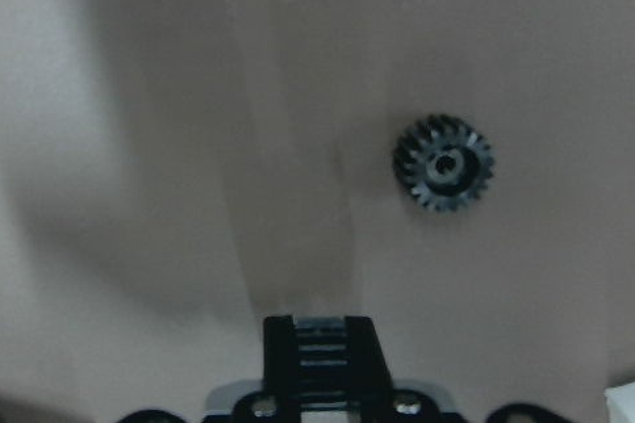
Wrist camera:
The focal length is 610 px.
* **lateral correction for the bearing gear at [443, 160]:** right: 0.03 m
